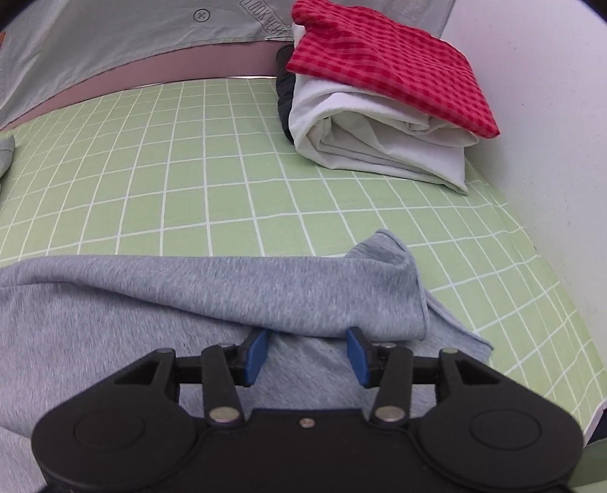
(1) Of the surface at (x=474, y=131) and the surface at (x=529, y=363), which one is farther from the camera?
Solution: surface at (x=474, y=131)
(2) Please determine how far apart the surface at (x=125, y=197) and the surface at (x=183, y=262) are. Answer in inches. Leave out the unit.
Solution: 4.6
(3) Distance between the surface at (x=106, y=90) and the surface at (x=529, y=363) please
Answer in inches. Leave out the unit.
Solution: 27.8
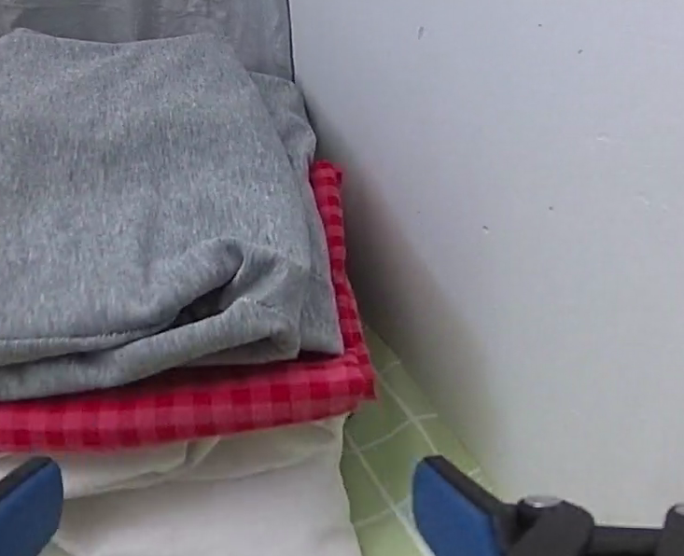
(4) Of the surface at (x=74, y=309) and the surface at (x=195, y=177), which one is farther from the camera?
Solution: surface at (x=195, y=177)
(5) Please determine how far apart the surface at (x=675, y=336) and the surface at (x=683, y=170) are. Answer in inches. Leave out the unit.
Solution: 2.1
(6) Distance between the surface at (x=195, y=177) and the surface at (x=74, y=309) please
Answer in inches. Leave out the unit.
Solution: 4.1
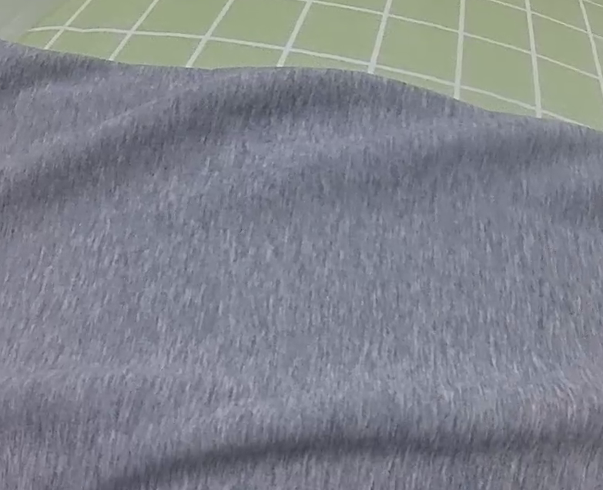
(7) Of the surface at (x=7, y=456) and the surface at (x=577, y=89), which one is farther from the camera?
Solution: surface at (x=577, y=89)
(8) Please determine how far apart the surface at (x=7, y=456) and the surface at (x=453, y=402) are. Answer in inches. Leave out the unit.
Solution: 5.0
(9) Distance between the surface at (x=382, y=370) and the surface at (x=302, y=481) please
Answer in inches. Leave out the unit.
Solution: 1.6
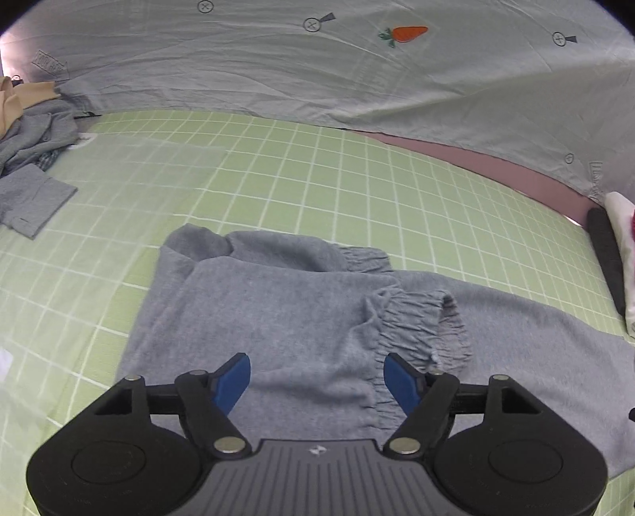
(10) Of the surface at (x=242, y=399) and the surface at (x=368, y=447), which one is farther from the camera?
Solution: surface at (x=242, y=399)
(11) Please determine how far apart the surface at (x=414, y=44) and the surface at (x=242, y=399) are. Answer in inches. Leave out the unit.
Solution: 19.6
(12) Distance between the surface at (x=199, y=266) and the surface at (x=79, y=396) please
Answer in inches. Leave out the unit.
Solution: 5.8
